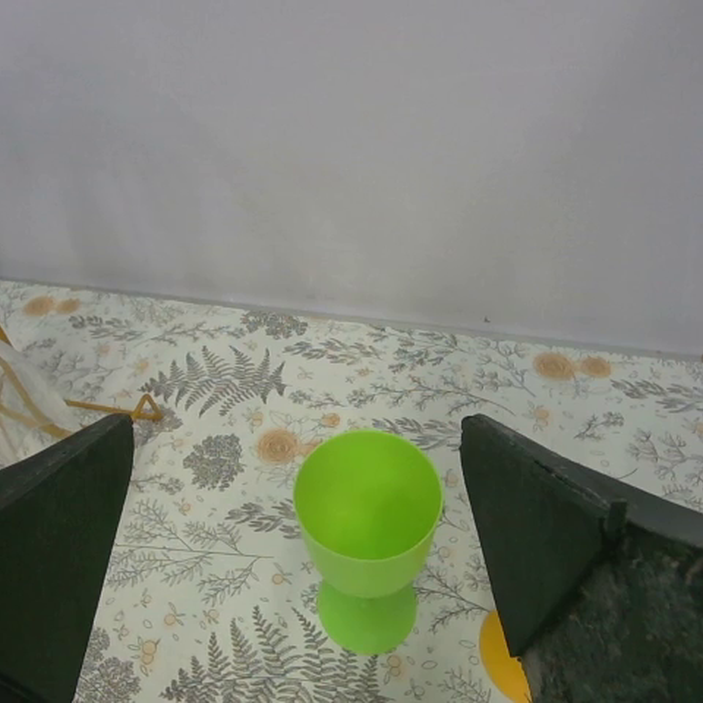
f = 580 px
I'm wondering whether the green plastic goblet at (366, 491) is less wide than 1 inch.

No.

